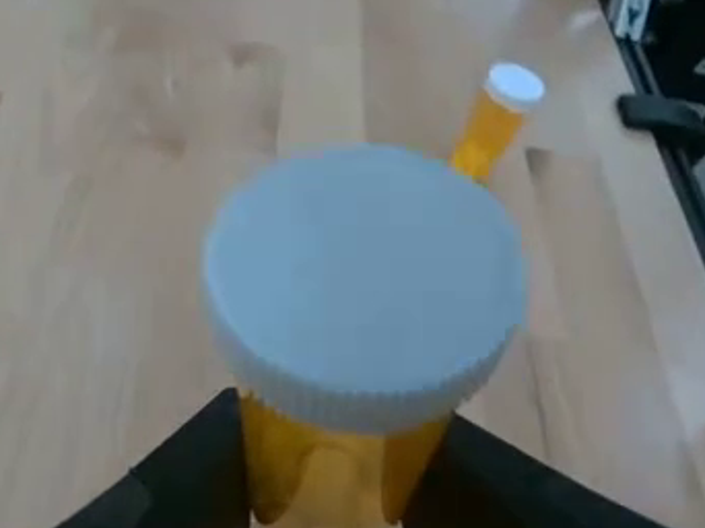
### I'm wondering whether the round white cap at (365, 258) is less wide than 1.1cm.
Nope

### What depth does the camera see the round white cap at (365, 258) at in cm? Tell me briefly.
Its depth is about 5.4cm.

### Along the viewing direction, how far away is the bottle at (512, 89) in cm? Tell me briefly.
Its depth is about 30.0cm.

